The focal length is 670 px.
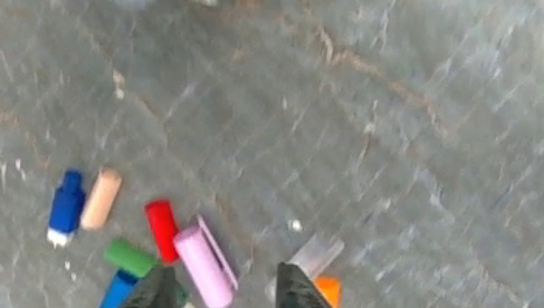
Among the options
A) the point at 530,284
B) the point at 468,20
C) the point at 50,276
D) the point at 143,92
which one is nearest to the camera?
the point at 468,20

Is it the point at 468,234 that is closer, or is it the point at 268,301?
the point at 468,234

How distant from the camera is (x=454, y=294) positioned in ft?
1.008

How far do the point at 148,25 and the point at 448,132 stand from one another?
143 millimetres

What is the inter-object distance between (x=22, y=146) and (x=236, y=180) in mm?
118

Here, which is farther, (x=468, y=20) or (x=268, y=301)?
(x=268, y=301)

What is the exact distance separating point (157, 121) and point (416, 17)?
12.8cm

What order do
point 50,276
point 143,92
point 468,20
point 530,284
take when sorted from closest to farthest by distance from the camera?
point 468,20, point 530,284, point 143,92, point 50,276

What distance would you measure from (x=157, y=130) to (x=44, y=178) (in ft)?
0.239

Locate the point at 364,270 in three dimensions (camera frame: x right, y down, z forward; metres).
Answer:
(0.043, 0.055, 0.315)

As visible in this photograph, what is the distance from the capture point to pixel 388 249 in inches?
12.19

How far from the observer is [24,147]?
1.134 feet

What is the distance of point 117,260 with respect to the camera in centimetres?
34.3

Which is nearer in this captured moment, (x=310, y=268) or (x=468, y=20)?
(x=468, y=20)

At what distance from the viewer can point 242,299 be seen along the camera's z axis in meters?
0.336

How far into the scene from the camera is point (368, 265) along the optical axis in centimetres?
31.5

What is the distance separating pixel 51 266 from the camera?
361mm

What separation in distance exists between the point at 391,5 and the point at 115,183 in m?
0.157

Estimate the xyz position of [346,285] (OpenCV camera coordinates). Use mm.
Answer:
(35, 63, 320)

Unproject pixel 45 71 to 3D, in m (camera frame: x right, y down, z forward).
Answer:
(-0.113, -0.041, 0.330)

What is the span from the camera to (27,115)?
1.115 ft

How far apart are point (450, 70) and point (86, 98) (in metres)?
0.171

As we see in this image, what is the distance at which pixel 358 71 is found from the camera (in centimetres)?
29.2
